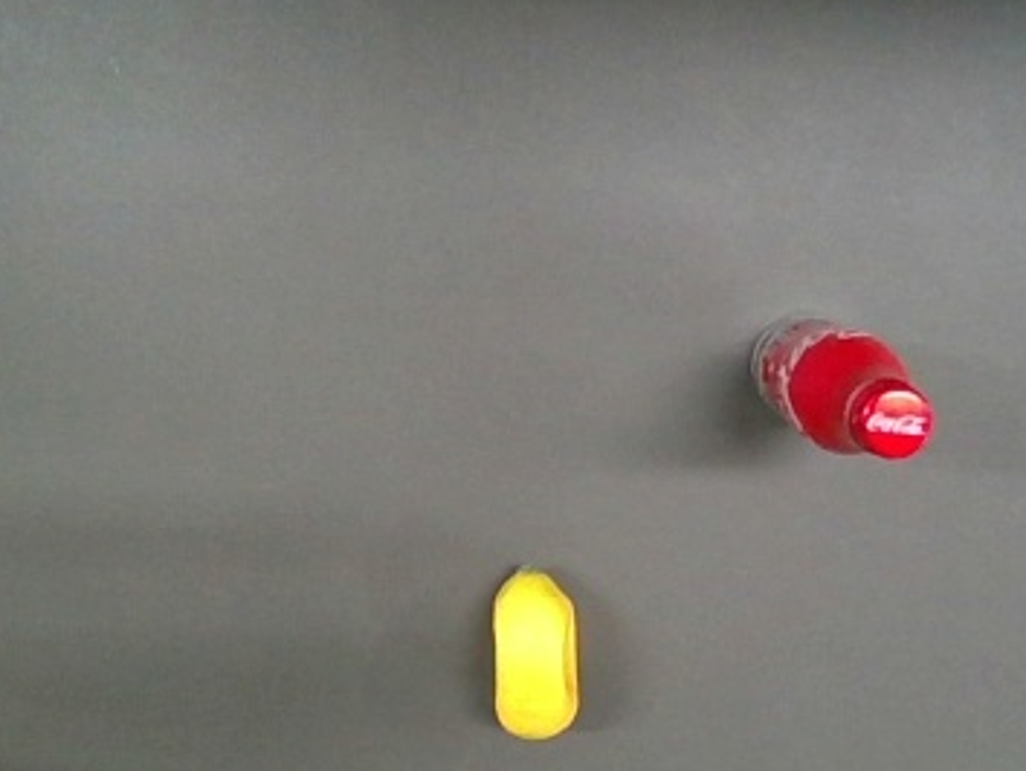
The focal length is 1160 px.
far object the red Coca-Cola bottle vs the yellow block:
the yellow block
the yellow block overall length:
8.6 centimetres
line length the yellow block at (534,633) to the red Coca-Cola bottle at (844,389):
21.1 centimetres
